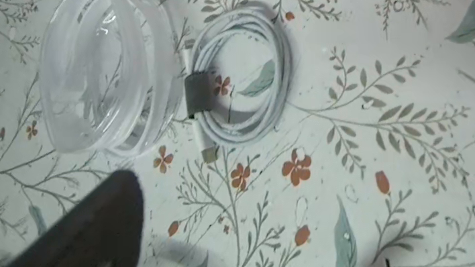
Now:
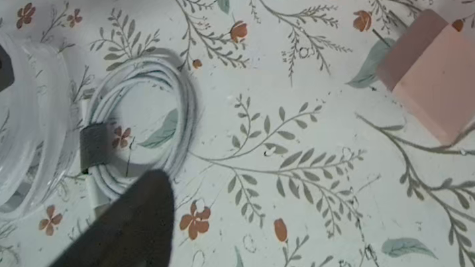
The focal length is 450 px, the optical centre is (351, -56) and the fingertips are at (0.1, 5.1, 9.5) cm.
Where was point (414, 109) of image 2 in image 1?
out of view
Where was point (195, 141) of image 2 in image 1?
[292, 91]
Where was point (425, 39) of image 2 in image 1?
out of view
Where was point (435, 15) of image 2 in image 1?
out of view
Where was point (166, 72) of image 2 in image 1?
[260, 24]
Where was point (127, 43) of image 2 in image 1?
out of view
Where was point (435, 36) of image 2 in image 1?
out of view
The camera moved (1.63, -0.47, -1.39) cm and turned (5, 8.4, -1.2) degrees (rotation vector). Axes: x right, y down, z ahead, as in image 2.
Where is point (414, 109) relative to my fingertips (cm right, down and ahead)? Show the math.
Same point in image 1: out of view, so can't triangulate
Depth by eye ≈ 21.0 cm
Right of the camera ≈ 2.9 cm
Down from the camera ≈ 7.2 cm
Offset = (right, down, depth) - fingertips = (2.9, 7.2, 21.0) - (0.1, 5.1, 9.5) = (2.8, 2.1, 11.5) cm
If I closed now, would that point be between the fingertips? no
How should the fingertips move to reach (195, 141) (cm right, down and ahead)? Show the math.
Same point in image 1: (292, 91)
Lens distortion: small
Without the rotation = (292, 91) rotated by (-5, -8.4, 1.2) degrees = (216, 139)
Shift in x = 216 - 195 = 21 px
Pixels from centre = 216 - 351 = -135 px
Depth = (focal length * move right - pixels from centre * move ahead) / shift = (450 * 1.63 - (-135) * (-1.39)) / 21 = (733.5 - 187.65) / 21 = 545.85 / 21 = 26.0 cm
Right of the camera ≈ -9.1 cm
Down from the camera ≈ 10.6 cm
Offset = (right, down, depth) - fingertips = (-9.1, 10.6, 26.0) - (0.1, 5.1, 9.5) = (-9.2, 5.5, 16.5) cm
If I closed now, would that point be between the fingertips? no
